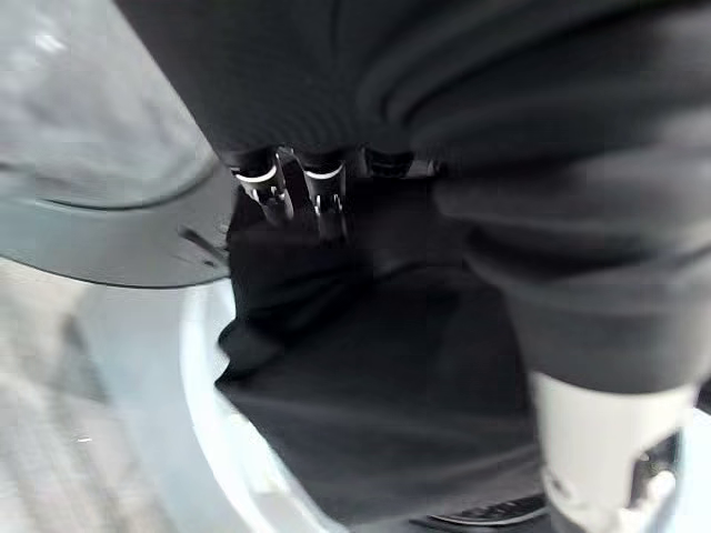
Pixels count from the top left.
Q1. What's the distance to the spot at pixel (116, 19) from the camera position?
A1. 175 millimetres

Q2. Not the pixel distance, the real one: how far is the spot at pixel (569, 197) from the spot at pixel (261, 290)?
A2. 126 millimetres

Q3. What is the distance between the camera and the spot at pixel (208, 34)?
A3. 60 millimetres

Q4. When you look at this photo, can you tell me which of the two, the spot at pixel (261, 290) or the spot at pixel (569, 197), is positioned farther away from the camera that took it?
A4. The spot at pixel (261, 290)

